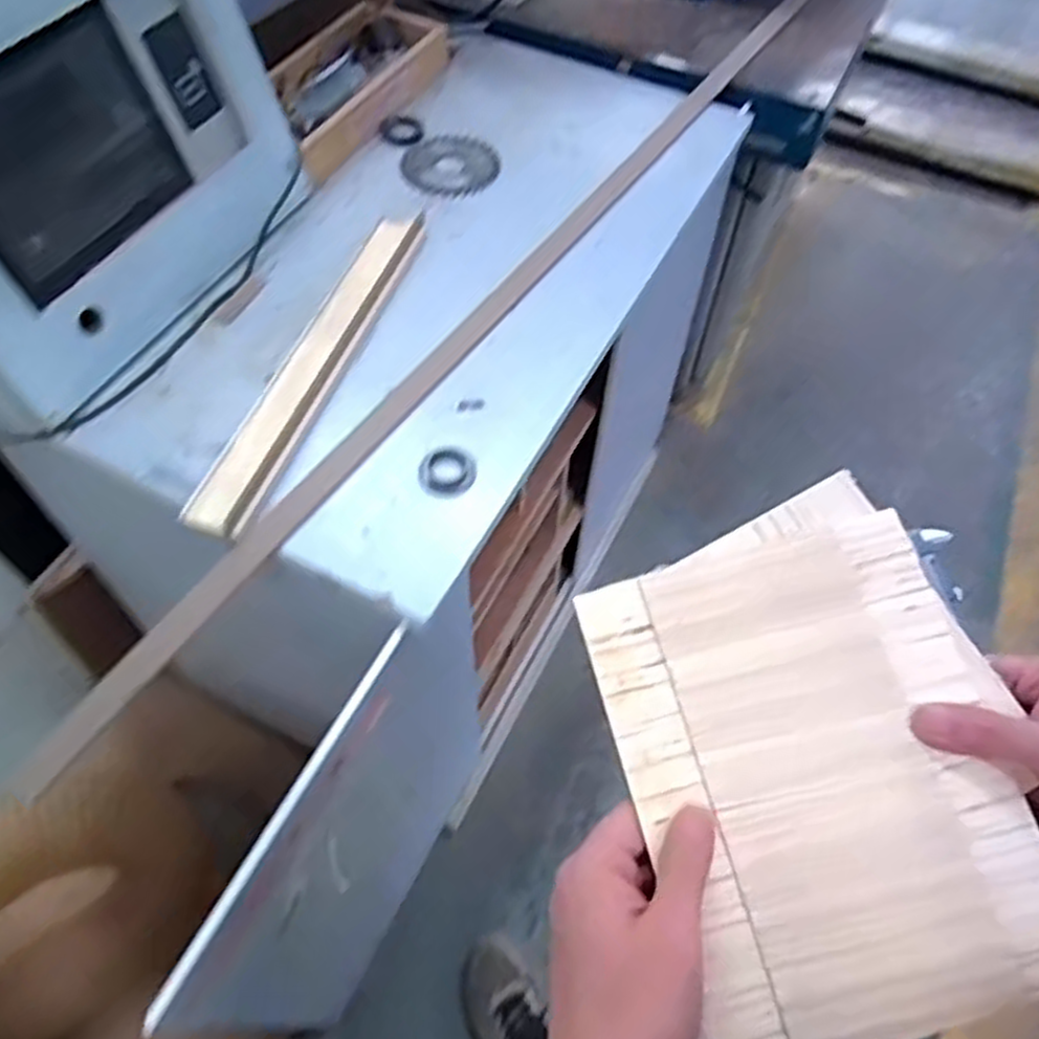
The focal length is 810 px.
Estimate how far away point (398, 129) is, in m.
1.11
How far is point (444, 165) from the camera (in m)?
1.09
